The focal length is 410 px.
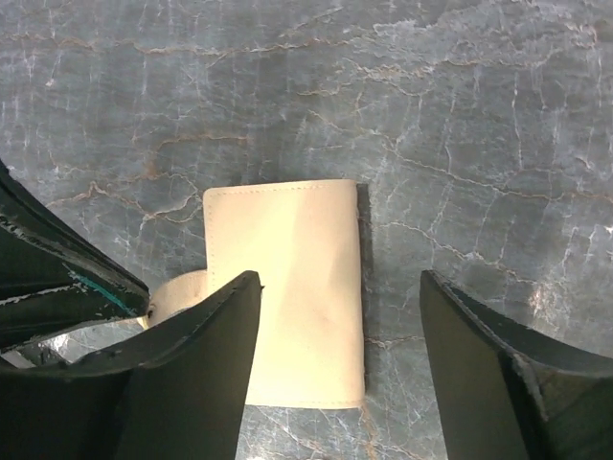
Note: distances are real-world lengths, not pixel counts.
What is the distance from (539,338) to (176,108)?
22.5 cm

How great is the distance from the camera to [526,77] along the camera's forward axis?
17.0 cm

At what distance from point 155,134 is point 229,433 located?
19.1 cm

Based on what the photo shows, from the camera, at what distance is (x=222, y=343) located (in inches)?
4.11

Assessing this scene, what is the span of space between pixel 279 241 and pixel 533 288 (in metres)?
0.116

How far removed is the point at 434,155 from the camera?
0.186 meters

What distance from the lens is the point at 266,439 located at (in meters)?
0.218

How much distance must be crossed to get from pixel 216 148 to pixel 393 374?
5.94 inches

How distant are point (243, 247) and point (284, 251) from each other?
22 mm

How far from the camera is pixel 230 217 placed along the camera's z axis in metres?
0.208

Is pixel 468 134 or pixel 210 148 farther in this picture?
pixel 210 148

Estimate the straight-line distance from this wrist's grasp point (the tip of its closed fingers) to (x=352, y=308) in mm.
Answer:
49

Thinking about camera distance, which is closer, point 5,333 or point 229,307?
point 229,307

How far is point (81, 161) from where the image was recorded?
0.276 metres

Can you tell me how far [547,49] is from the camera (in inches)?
6.59

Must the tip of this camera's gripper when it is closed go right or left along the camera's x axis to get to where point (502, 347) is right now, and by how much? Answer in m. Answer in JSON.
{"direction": "right", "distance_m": 0.025}

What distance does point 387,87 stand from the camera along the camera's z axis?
19.6 cm

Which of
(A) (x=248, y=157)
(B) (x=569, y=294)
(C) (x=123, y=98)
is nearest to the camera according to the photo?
(B) (x=569, y=294)

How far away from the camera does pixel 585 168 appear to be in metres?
0.160

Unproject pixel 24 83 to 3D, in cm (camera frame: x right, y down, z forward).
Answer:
(-19.2, -10.0, 29.9)

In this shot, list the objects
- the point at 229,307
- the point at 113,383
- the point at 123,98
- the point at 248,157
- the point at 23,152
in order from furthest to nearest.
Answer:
the point at 23,152, the point at 123,98, the point at 248,157, the point at 229,307, the point at 113,383

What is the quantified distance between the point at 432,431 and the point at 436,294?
0.098m

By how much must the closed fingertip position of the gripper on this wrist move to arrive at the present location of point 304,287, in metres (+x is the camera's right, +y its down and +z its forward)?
(-0.013, 0.010, 0.048)

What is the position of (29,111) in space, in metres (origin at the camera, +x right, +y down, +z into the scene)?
(-0.187, -0.080, 0.297)

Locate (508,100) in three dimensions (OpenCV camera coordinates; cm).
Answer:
(8.8, -5.7, 17.3)

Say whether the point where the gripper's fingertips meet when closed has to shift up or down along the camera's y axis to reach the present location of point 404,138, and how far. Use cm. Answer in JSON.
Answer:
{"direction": "up", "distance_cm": 6.1}
